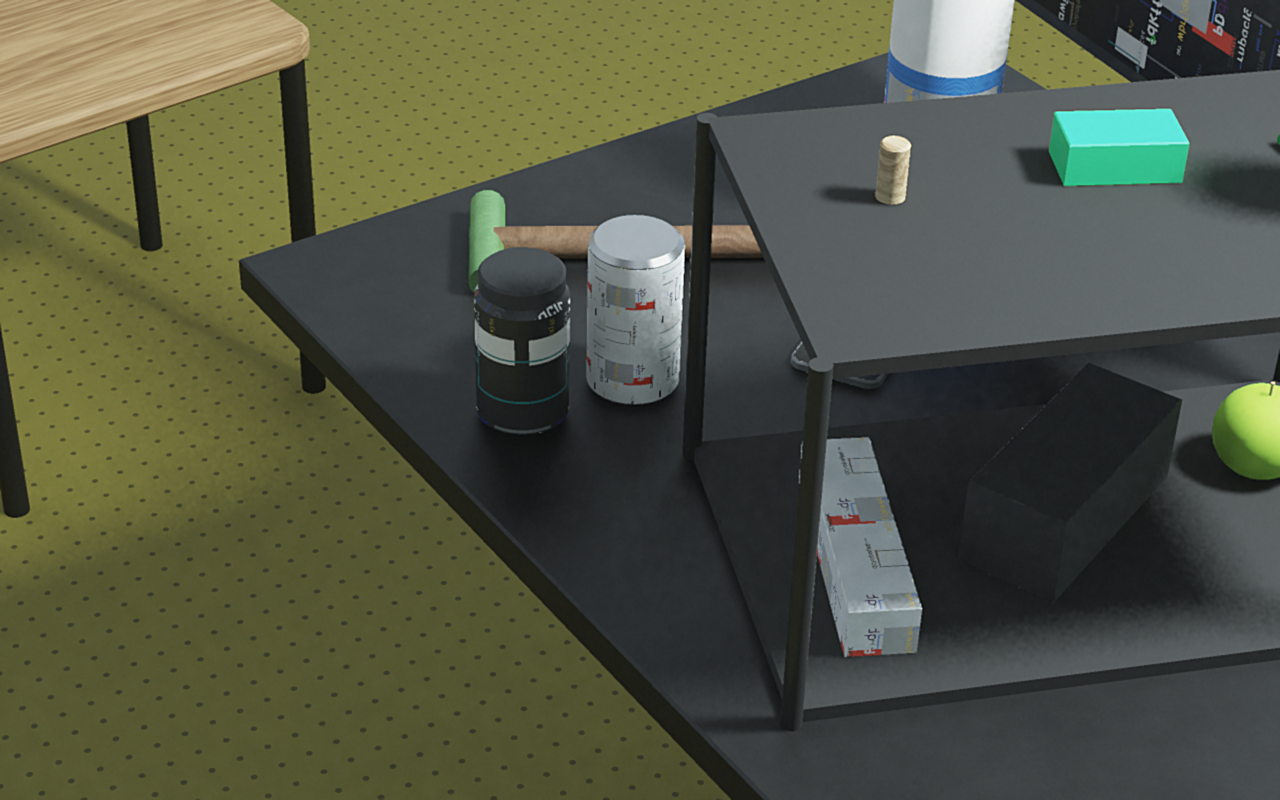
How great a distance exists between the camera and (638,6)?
3620mm

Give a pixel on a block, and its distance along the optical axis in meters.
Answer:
(1118, 147), 1.433 meters

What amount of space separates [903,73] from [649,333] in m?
0.30

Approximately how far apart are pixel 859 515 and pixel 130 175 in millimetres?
1885

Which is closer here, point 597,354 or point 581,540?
point 581,540

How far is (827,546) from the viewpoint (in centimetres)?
152.0

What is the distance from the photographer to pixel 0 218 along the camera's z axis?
310.1cm

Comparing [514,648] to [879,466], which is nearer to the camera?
[879,466]

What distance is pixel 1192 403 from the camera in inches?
67.05

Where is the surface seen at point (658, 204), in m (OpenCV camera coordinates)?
(0.015, -0.155, 1.921)

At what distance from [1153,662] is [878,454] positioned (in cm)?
25.6

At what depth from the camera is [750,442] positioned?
5.427ft

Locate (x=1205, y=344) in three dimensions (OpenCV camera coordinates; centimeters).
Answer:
(41.7, -4.1, 178.1)

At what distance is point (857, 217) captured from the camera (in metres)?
1.41

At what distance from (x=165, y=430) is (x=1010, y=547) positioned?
4.752 ft

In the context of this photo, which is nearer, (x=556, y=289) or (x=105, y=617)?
(x=556, y=289)

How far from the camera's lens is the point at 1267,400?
1.60 meters

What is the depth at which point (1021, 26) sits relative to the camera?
141.60 inches

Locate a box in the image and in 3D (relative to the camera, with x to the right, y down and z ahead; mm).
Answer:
(864, 556), at (139, 97, 1501)
